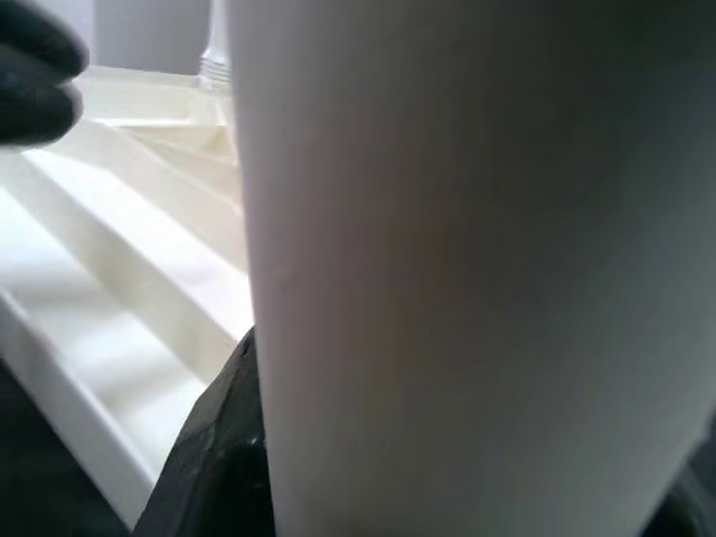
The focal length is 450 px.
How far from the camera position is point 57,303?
19.7 centimetres

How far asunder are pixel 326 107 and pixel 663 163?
0.034 meters

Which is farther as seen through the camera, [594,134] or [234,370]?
[234,370]

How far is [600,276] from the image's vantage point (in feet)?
0.162

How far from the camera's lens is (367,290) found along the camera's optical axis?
0.172 feet

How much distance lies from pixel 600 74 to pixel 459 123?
0.013 m

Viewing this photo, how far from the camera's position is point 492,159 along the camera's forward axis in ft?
0.148

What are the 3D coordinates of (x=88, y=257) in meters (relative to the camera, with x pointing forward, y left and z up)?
(0.228, 0.137, 0.002)

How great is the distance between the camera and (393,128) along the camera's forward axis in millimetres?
46

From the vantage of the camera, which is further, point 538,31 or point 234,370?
point 234,370

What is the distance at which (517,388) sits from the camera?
54 mm

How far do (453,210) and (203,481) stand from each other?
4.6 centimetres

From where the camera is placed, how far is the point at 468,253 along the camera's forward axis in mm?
49

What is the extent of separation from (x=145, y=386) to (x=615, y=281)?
0.564 feet

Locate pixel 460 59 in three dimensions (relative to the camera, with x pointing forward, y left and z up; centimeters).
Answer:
(4.2, -1.0, 1.9)

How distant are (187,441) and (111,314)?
0.168 metres

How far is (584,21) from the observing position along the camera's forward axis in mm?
40

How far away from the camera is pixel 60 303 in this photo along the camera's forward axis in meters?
0.198

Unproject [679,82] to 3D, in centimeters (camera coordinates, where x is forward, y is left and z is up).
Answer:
(4.2, -3.0, 1.7)
